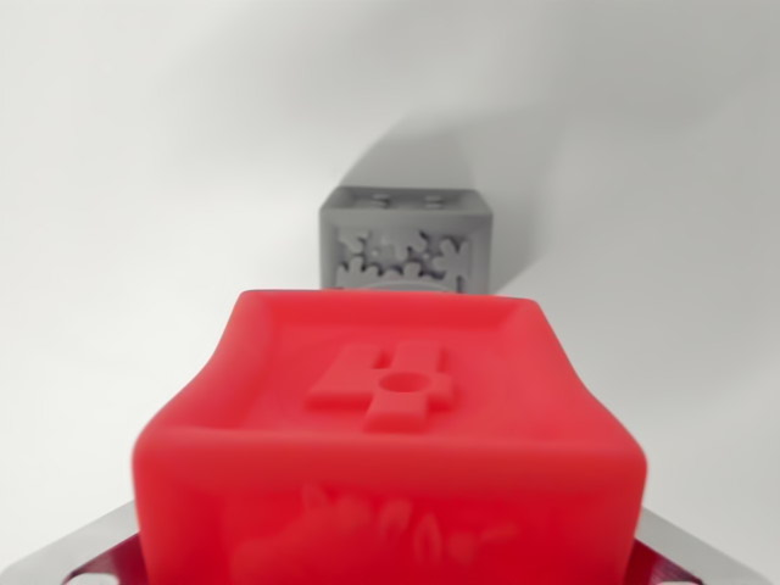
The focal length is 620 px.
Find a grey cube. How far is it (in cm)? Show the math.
Location: (385, 238)
Endpoints: (321, 235), (490, 242)
Size in the image = sqrt((490 - 321)^2 + (242 - 235)^2) = 169 px
Real size ≈ 5.4 cm
Depth = focal length * real size / size in the image = 620 * 5.4 / 169 = 19.8 cm
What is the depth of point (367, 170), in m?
0.240
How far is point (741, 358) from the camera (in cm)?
26.2
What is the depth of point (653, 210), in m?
0.244
